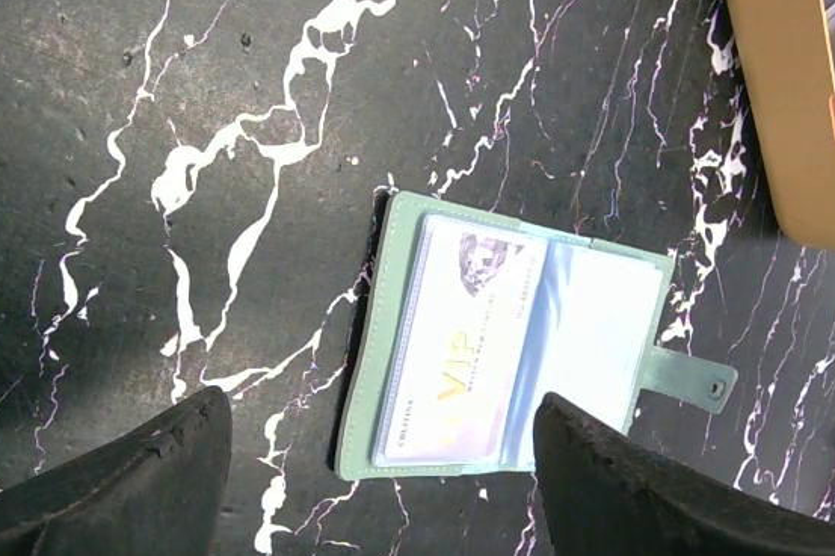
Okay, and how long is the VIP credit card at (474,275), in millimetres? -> 91mm
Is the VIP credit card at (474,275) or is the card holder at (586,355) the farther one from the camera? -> The card holder
